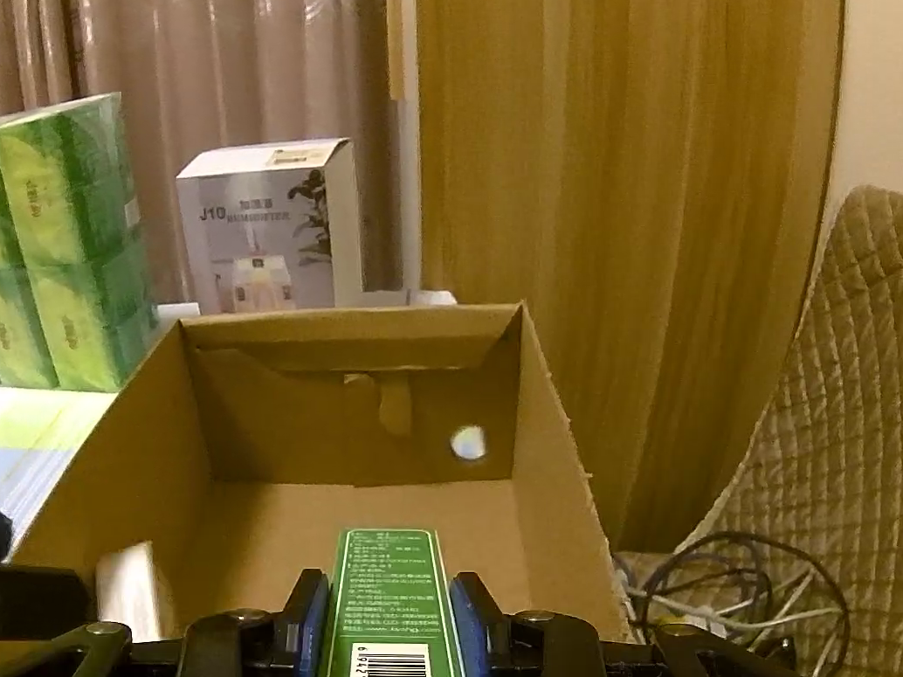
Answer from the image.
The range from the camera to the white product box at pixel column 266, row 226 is 20.8 in.
